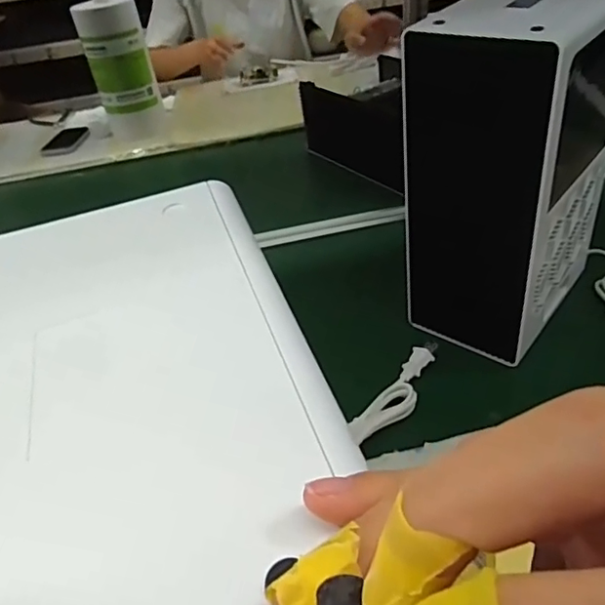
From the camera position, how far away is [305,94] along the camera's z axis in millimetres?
1053

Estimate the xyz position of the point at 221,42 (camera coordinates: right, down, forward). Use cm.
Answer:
(-18.8, -60.1, 129.3)

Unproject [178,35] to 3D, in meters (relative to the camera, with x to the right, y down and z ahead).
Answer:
(-0.337, -0.725, 1.522)

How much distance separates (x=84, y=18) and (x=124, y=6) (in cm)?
8.1

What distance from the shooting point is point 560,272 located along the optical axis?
0.625 metres

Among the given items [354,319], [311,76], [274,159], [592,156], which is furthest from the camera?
[311,76]

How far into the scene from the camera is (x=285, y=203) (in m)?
1.244

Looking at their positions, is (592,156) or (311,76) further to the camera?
(311,76)

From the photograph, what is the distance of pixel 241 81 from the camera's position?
56.40 inches

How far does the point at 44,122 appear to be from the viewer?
146.2 centimetres

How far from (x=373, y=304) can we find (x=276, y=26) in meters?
1.102

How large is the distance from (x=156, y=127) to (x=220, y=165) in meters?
0.200

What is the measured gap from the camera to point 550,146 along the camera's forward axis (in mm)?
459

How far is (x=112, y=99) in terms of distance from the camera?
3.922ft

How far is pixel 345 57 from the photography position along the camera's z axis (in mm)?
1428

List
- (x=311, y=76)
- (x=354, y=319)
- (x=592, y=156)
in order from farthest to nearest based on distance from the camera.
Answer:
(x=311, y=76)
(x=354, y=319)
(x=592, y=156)

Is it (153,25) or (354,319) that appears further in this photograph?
(153,25)

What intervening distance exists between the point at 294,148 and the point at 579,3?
76.3 cm

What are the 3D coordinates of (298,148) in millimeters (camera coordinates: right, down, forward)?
(-9, -325, 1183)

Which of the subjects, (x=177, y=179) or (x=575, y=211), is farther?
(x=177, y=179)

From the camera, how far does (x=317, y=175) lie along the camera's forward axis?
120.5cm

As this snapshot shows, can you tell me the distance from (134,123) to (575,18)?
1.049 m

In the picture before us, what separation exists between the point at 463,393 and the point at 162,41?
52.49 inches
